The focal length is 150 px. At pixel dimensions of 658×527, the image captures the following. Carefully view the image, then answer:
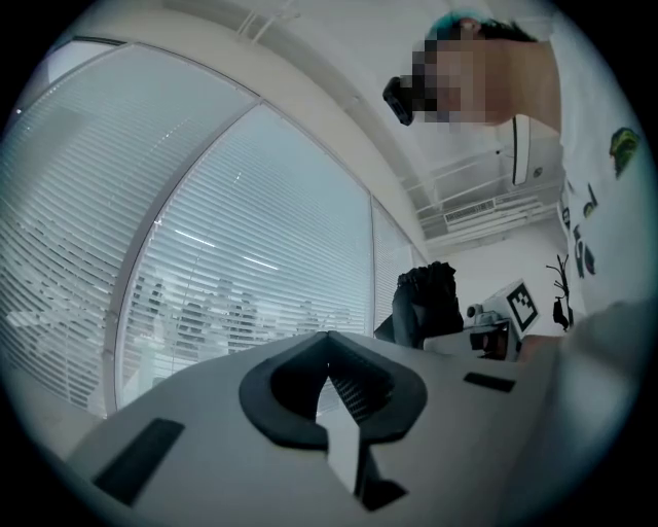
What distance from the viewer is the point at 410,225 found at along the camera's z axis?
214.1 cm

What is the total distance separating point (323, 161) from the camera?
93.4 cm

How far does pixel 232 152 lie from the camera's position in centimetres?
49.8

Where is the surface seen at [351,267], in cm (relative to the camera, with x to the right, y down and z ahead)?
(12.2, 2.3, 87.0)

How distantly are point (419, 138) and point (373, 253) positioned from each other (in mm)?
2137

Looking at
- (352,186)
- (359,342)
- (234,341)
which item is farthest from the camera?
(352,186)

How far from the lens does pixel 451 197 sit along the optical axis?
2302 millimetres

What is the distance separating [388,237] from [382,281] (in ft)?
1.625

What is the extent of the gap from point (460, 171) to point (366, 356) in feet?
10.816

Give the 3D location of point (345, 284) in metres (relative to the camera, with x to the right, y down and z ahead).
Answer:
(0.086, 0.114, 0.809)

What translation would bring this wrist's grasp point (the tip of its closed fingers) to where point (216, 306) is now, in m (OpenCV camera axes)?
(-0.334, 0.071, 0.272)

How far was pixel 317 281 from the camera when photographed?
676mm

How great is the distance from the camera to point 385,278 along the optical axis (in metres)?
1.147

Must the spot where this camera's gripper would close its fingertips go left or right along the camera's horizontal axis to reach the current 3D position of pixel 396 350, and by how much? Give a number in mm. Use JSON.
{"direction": "right", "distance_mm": 31}

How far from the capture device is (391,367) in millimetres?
64

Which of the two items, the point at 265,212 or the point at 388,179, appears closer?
the point at 265,212

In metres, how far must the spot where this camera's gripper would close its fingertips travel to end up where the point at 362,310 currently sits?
0.800

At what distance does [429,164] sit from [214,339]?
3163mm

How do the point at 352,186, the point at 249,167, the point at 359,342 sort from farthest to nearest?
the point at 352,186 → the point at 249,167 → the point at 359,342

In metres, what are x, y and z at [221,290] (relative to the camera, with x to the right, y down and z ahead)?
(-0.320, 0.082, 0.402)

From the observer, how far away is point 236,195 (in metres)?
0.492

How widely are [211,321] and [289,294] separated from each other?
27.9 centimetres

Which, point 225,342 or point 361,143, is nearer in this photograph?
point 225,342

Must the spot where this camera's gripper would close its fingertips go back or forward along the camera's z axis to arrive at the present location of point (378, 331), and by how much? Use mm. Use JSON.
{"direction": "forward", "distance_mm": 143}

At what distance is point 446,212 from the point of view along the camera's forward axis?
2.600 m

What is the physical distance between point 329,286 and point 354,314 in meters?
0.226

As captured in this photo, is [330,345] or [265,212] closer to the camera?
[330,345]
